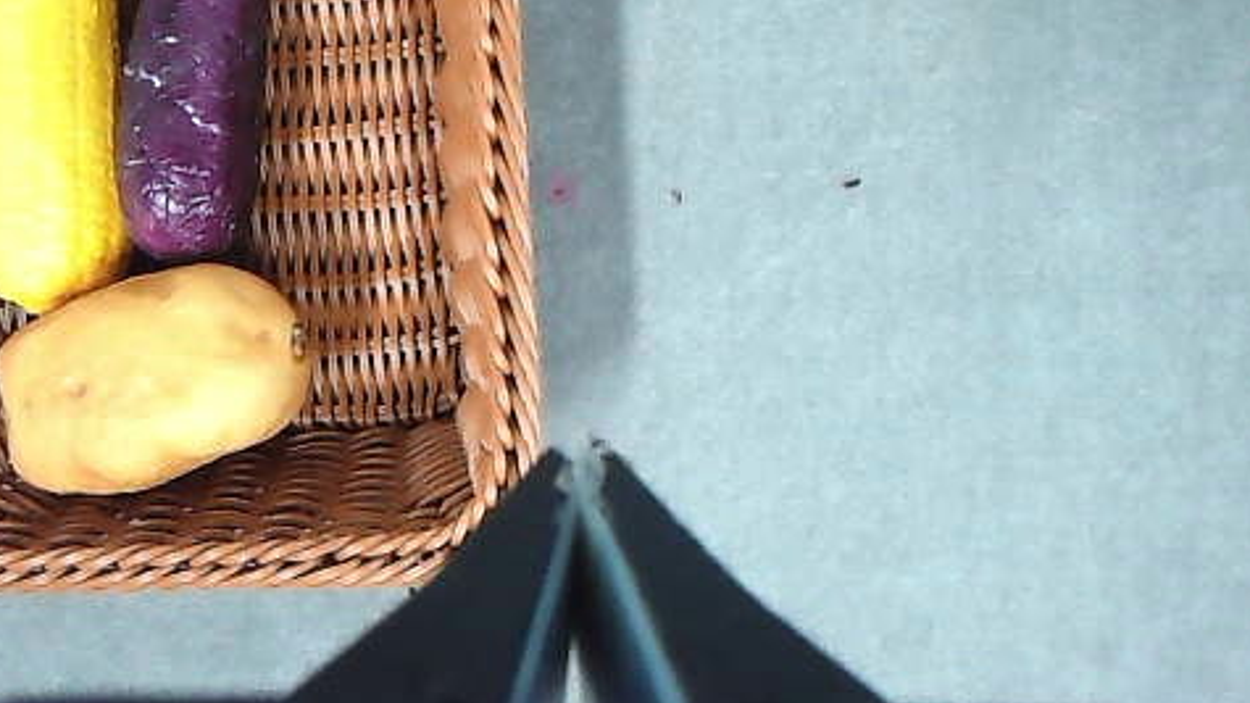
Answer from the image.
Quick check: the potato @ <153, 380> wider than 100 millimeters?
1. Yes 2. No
2.
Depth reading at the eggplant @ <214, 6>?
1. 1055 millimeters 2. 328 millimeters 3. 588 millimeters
2.
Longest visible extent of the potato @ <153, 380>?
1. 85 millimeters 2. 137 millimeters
1.
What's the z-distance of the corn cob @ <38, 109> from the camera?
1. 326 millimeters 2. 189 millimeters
1.
